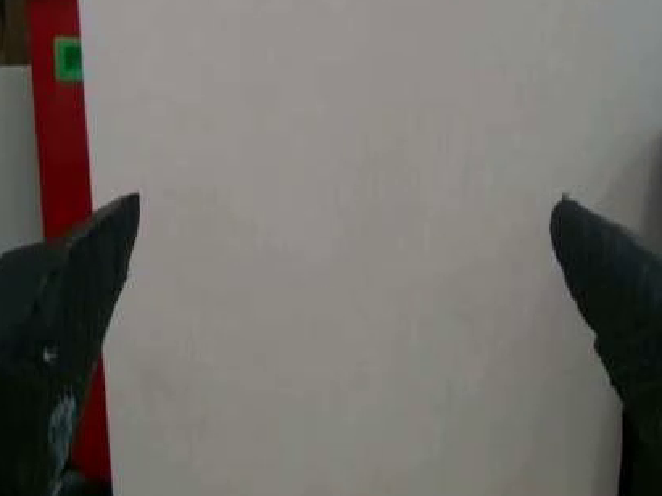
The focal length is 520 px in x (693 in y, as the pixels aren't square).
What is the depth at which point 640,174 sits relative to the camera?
0.408 metres

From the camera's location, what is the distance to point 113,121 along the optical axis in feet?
1.529

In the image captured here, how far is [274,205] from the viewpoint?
0.459 meters

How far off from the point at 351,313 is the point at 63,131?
0.405m

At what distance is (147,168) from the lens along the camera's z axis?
47.1cm

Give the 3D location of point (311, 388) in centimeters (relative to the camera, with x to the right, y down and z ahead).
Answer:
(-1.8, 9.9, 49.1)

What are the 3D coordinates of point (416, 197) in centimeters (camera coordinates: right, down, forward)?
(7.1, -3.1, 43.8)

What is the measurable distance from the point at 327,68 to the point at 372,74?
0.122ft

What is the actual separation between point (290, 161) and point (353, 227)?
0.226 ft

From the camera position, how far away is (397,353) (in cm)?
47.0

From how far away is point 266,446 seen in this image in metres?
0.512

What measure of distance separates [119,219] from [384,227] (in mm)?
350

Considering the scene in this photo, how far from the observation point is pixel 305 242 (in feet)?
1.514

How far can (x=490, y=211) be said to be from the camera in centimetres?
43.1

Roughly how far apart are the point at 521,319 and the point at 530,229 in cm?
5.9

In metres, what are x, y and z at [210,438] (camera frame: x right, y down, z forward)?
(-0.120, 0.143, 0.521)

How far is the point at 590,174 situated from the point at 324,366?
0.825ft

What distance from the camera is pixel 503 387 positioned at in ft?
1.514
